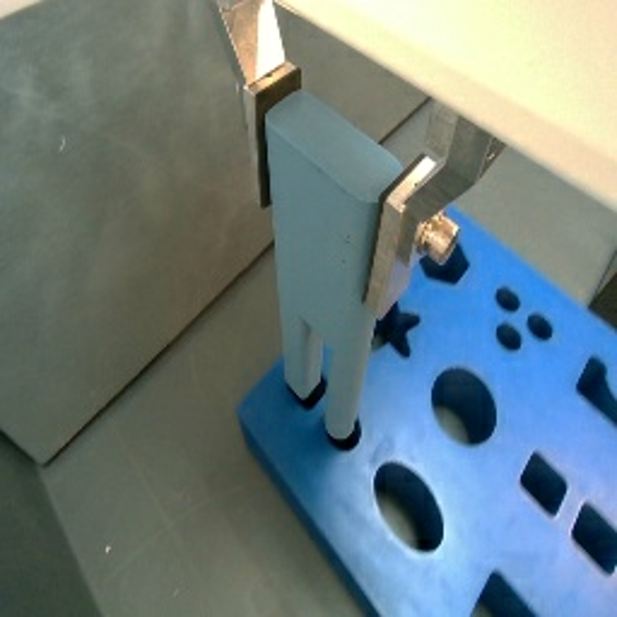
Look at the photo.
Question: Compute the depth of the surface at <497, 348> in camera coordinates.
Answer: 27.6 cm

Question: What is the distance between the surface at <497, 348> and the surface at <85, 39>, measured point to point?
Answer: 35.4 cm

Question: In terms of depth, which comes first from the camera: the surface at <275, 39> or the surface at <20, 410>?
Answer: The surface at <275, 39>

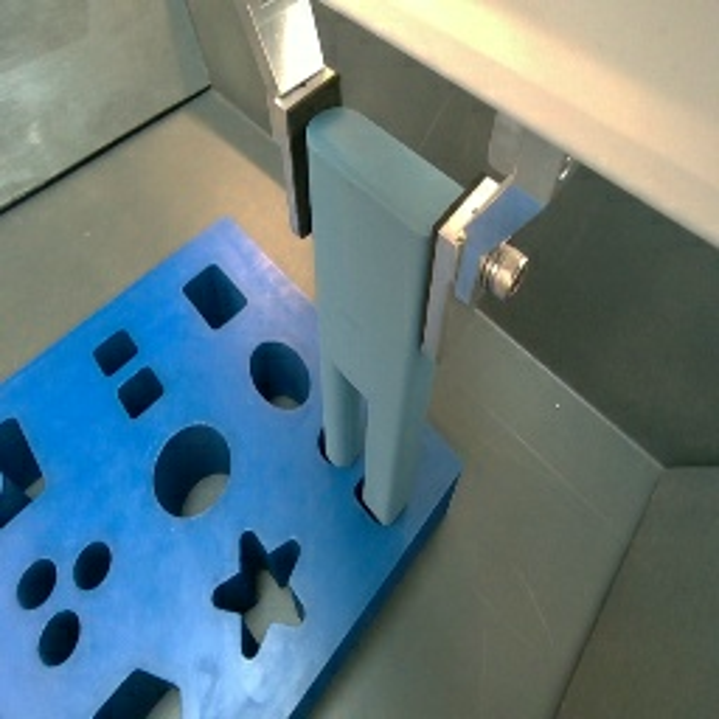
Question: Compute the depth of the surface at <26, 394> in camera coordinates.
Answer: 27.2 cm

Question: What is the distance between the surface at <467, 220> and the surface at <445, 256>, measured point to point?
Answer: 0.8 cm

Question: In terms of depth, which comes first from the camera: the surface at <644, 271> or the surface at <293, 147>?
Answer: The surface at <293, 147>

